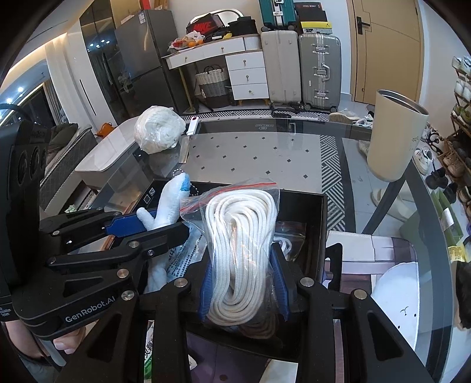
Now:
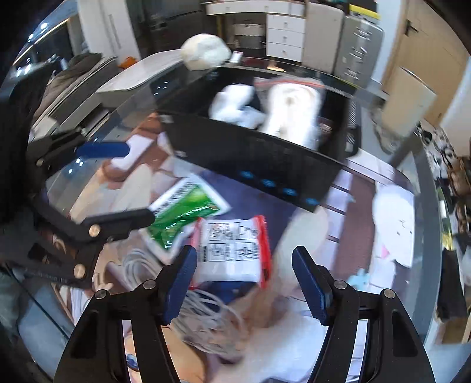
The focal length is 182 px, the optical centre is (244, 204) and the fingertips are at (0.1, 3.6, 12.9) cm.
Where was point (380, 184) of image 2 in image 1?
[377, 276]
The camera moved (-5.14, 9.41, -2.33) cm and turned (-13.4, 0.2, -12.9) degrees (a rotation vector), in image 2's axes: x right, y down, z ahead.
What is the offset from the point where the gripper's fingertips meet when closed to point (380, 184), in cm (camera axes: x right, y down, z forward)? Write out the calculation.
Match in image 1: (377, 276)
Lens distortion: too large to triangulate
Estimated depth: about 18.0 cm
Right of the camera: about 17.2 cm
Down from the camera: about -2.4 cm
From the fingertips = (right, down, depth) - fingertips = (17.2, -2.4, 18.0) - (0.1, 3.6, 12.9) = (17.1, -6.0, 5.1) cm
Between the fingers? no
